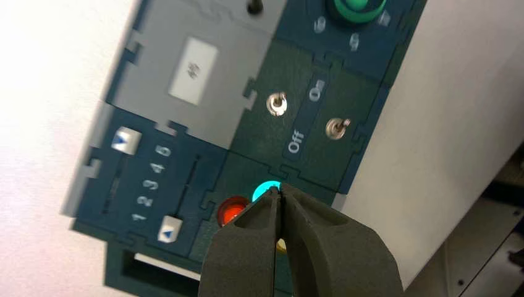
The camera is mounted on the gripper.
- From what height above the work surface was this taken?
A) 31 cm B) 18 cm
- A) 31 cm
